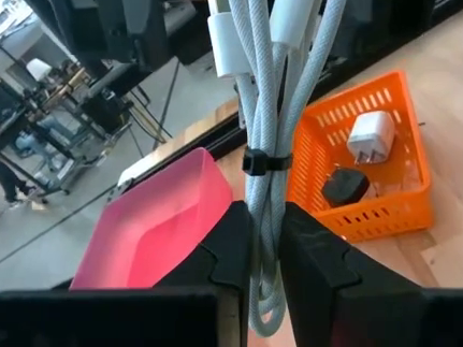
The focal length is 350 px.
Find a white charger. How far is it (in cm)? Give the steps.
Location: (372, 138)
Opposite edges: (371, 112), (371, 162)
Size in the image = 162 - 112 = 50 px
Real size: about 4.7 cm
Distance = focal length * real size / size in the image = 350 * 4.7 / 50 = 32.9 cm
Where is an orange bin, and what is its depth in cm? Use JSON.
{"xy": [391, 213], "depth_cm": 24.5}
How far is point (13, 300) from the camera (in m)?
0.034
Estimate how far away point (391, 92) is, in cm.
32.9
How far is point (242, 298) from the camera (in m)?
0.067
